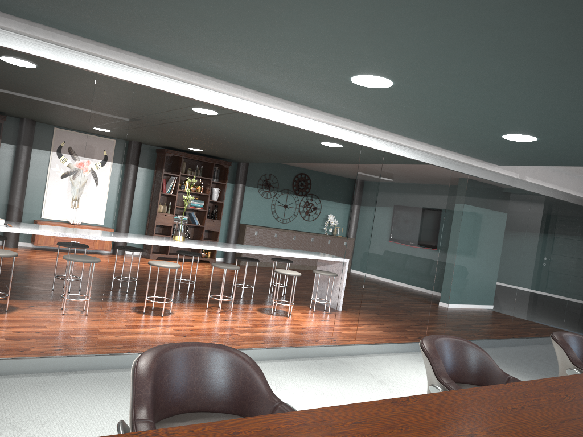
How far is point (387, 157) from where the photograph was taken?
462 centimetres

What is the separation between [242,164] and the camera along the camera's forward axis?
10.2 metres

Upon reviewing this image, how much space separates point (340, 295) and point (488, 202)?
2233mm

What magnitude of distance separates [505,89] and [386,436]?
2.15 meters

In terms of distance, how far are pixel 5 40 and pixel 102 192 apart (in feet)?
3.27

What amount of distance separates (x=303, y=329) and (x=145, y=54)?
10.7 ft

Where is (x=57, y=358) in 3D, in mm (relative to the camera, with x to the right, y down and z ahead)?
(-1452, 872, 3136)

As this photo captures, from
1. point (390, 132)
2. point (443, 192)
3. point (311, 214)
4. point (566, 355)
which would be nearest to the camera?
point (566, 355)

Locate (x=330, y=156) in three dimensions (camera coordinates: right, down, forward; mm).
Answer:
(531, -840, 6869)

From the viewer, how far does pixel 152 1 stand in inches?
88.0

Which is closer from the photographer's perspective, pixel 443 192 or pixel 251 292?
pixel 443 192

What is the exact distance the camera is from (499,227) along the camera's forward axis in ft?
18.8

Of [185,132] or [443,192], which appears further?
[185,132]

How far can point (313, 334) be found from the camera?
5184 millimetres

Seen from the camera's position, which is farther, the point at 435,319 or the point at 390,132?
the point at 435,319

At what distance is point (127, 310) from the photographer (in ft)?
16.3

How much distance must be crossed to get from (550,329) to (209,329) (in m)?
4.59

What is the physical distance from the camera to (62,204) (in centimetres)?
309

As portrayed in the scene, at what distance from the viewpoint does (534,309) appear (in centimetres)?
635

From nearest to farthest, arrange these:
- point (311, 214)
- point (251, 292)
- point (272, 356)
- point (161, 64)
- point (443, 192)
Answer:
point (161, 64), point (272, 356), point (443, 192), point (251, 292), point (311, 214)

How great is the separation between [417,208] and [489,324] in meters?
1.91

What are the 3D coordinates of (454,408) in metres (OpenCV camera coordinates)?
(0.48, 0.56, 1.48)

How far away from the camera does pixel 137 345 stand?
12.9ft
